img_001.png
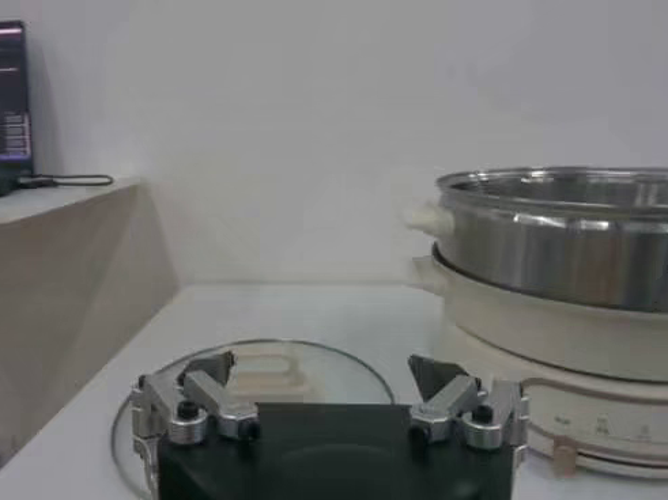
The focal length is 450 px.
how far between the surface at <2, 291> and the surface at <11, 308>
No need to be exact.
~4 centimetres
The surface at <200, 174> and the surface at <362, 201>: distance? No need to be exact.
~29 centimetres
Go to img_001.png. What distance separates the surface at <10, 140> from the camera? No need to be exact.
~73 centimetres
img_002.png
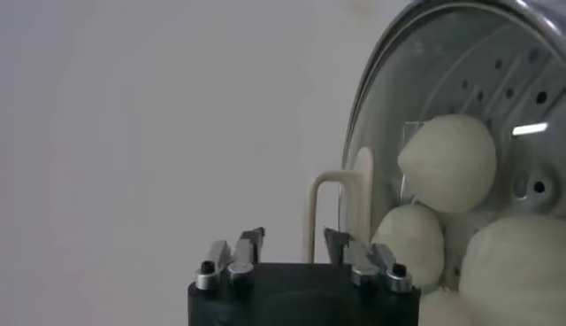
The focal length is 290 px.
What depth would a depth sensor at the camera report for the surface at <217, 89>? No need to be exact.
~54 centimetres
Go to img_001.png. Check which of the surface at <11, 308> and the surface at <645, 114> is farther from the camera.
the surface at <11, 308>
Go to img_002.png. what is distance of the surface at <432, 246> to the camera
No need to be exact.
~26 centimetres
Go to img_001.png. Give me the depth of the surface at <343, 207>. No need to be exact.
~79 centimetres
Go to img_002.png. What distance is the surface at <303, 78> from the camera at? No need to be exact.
~54 centimetres
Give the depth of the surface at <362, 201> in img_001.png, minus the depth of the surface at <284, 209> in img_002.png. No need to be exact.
25 centimetres
